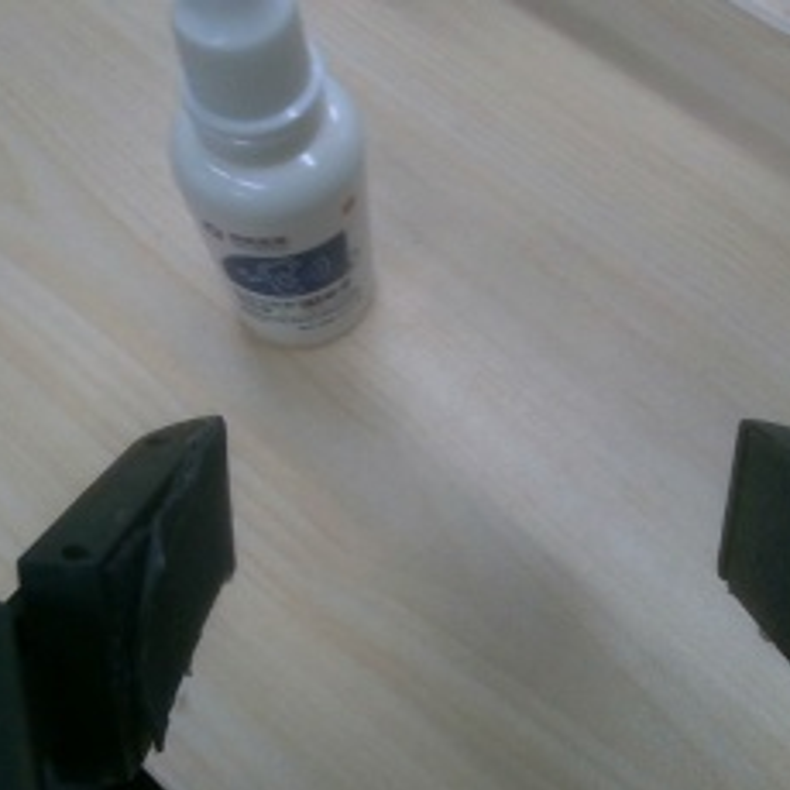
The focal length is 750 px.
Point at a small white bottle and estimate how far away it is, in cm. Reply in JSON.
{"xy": [269, 128], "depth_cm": 10.2}
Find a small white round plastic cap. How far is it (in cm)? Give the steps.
Pixel: (249, 63)
Edges: (183, 68), (317, 68)
Apparent size = 317 - 183 = 134 px
Real size ≈ 1.7 cm
Depth = focal length × real size / apparent size = 750 × 1.7 / 134 = 9.5 cm
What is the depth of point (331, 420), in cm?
14.8
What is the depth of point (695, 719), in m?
0.132
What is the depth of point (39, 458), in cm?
14.7
